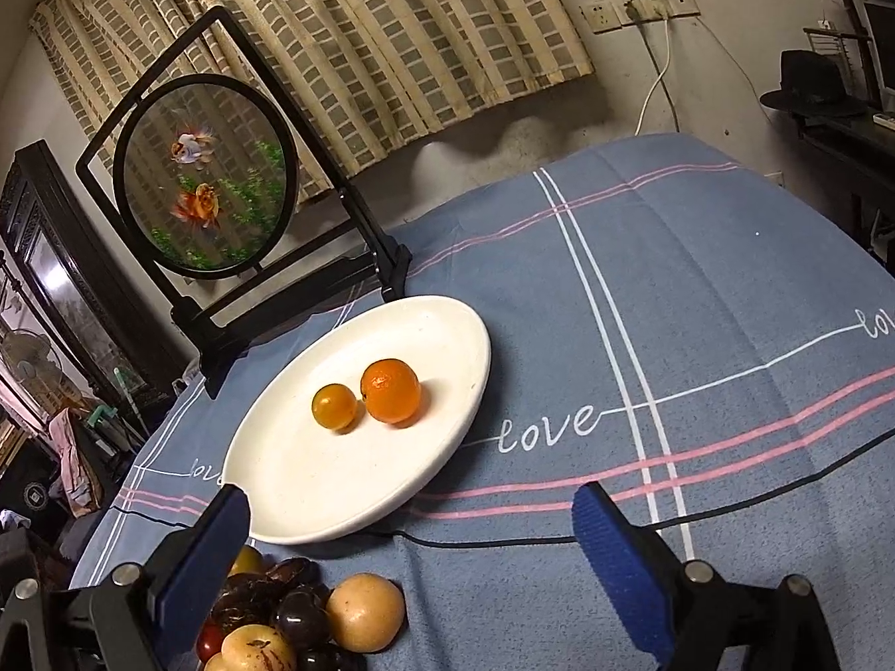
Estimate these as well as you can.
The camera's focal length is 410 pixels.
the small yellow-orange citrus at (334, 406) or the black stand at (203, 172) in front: small yellow-orange citrus
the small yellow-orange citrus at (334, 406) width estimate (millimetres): 40
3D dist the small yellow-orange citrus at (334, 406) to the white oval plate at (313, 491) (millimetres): 69
